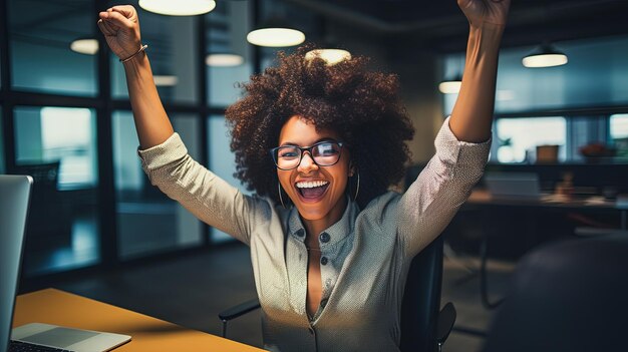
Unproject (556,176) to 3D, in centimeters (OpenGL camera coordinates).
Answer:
(257, 0, -546)

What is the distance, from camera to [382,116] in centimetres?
153

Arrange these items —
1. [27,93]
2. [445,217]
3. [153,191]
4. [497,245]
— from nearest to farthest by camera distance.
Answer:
[445,217] → [27,93] → [497,245] → [153,191]

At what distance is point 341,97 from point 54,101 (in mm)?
3951

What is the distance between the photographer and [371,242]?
1346mm

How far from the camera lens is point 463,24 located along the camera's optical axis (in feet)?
26.6

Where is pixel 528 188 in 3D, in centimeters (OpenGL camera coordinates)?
(171, -10, -411)

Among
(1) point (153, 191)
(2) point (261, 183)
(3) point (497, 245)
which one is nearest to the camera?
(2) point (261, 183)

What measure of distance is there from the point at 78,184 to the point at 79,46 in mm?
1297

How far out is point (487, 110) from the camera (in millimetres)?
1083

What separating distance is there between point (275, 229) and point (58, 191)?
404 cm

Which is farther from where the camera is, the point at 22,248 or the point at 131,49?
the point at 131,49

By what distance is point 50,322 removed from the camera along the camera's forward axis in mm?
1360

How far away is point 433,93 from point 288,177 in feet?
27.0

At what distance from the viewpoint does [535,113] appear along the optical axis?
841 cm

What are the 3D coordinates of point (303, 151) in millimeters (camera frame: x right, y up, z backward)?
(-28, 64, -1373)

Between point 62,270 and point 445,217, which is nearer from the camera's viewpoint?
point 445,217

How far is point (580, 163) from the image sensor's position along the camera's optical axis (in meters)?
5.31

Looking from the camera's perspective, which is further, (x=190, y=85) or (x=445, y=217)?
(x=190, y=85)

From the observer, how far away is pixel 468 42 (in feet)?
3.52

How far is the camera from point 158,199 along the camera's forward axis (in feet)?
27.8

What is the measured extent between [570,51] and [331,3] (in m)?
4.25

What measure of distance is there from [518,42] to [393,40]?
2050mm
